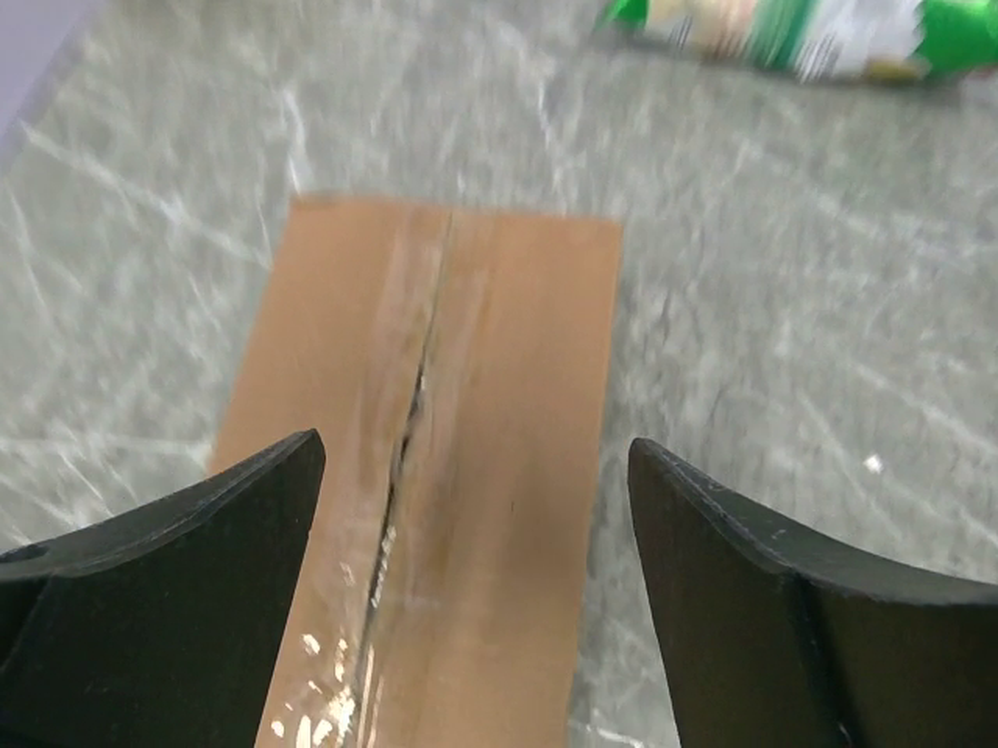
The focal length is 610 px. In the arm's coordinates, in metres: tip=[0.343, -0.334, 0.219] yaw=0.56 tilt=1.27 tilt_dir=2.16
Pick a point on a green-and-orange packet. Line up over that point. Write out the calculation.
Green-and-orange packet: at (881, 39)
Where the gripper would land: (503, 517)
Error right in the picture ≈ 0.229 m
Error up in the picture ≈ 0.300 m
Picture right, in the arm's axes = (cos(yaw), sin(yaw)) = (cos(0.56), sin(0.56)) = (0.847, 0.531)
Picture up, in the arm's axes = (-sin(yaw), cos(yaw)) = (-0.531, 0.847)
Move = error right × picture right + error up × picture up = 0.229 × (0.847, 0.531) + 0.300 × (-0.531, 0.847) = (0.035, 0.376) m
Target = tip + move = (0.343, -0.334) + (0.035, 0.376) = (0.378, 0.042) m
Length of the move = √(0.035² + 0.376²) = 0.378 m
Lined up to begin with (within 0.02 m)? 0.378 ≥ 0.02, so no
